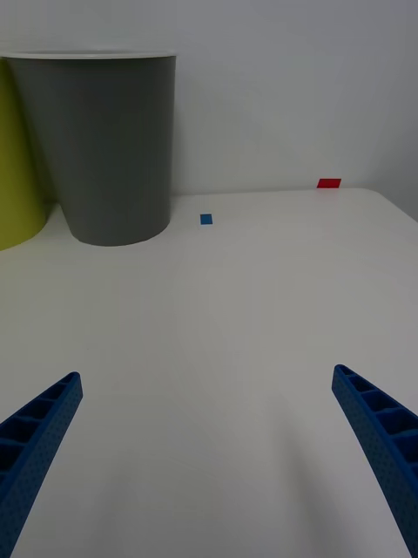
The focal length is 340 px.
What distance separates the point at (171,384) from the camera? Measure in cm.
~29.8 centimetres
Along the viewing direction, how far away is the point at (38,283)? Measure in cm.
~42.6 centimetres
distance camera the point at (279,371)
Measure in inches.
~11.9 inches
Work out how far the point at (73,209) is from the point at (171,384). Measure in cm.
~30.0 centimetres
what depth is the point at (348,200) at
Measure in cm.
~59.4 centimetres
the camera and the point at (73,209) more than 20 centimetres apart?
Yes
